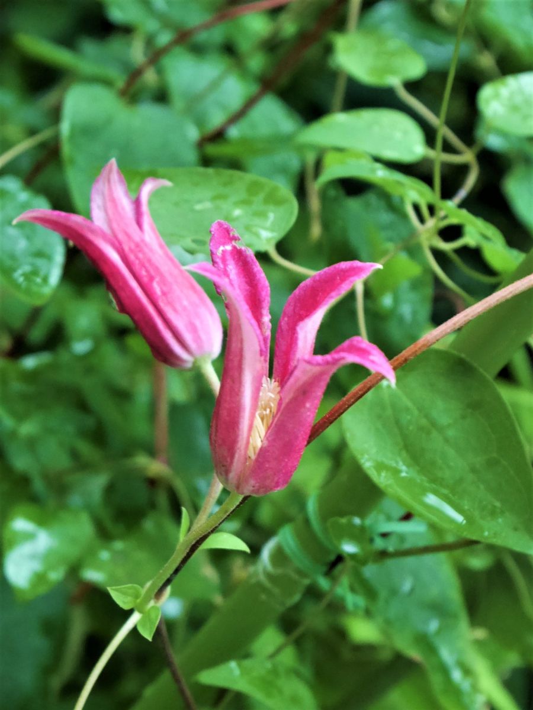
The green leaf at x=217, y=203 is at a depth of 27 centimeters.
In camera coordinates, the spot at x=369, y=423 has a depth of 25 centimeters.
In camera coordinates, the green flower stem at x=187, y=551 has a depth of 22 centimeters.
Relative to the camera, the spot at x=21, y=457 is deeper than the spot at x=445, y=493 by 14 centimeters.
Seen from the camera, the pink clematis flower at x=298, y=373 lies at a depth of 20 centimeters.
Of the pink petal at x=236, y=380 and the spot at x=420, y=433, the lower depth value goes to the pink petal at x=236, y=380.
